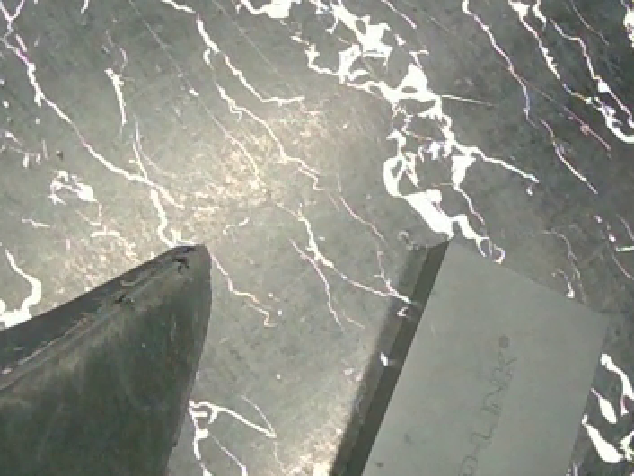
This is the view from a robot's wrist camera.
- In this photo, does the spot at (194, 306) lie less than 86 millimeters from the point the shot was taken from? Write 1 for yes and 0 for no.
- 0
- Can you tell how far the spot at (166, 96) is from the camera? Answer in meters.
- 0.385 meters.
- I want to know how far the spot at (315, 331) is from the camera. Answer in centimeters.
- 38.3 centimeters.
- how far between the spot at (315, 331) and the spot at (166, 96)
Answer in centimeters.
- 13.4 centimeters.
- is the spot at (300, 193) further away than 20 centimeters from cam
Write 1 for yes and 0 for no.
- 1
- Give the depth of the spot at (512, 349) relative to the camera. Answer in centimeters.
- 37.7 centimeters.
